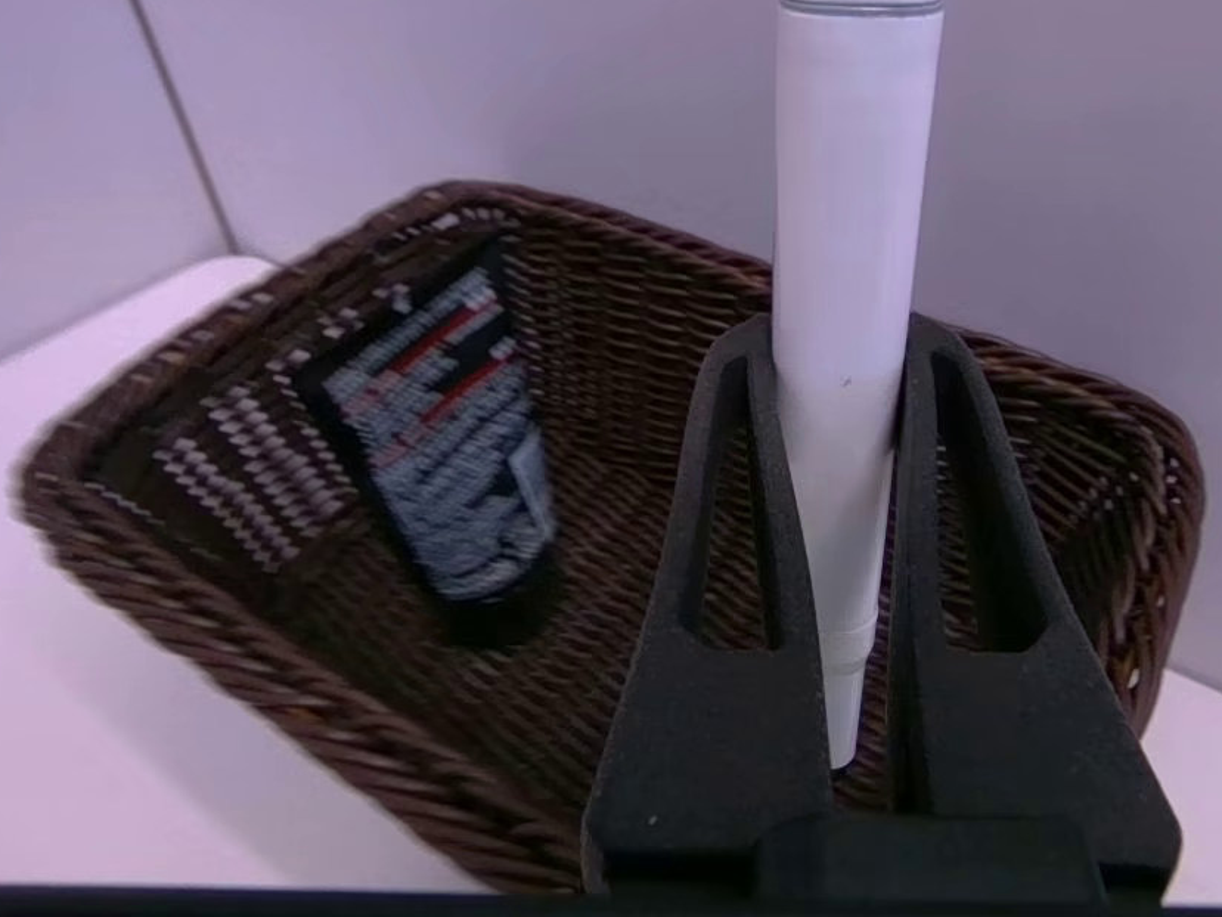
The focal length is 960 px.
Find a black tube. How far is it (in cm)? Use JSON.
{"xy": [437, 445], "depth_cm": 27.5}
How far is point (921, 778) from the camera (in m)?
0.065
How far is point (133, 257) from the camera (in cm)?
51.3
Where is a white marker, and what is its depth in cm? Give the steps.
Pixel: (856, 148)
Endpoints: (774, 304), (911, 312)
Size in the image = √((911 - 774)² + (312 - 304)²) = 137 px
Real size ≈ 1.4 cm
Distance = focal length × real size / size in the image = 960 × 1.4 / 137 = 9.8 cm
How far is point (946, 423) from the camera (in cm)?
10.4
